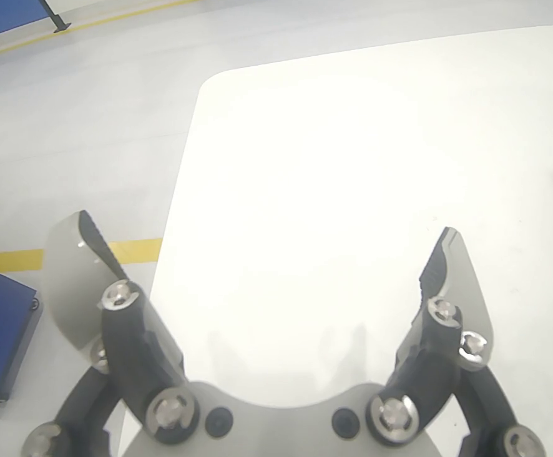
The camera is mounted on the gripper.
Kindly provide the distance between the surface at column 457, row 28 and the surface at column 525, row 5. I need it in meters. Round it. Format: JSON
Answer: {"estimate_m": 0.5}
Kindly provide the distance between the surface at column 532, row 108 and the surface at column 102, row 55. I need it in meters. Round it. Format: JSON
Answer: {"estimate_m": 2.9}
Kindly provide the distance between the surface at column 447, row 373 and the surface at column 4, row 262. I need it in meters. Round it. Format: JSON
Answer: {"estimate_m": 1.8}
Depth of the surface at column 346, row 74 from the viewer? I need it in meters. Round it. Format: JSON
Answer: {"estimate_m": 0.5}
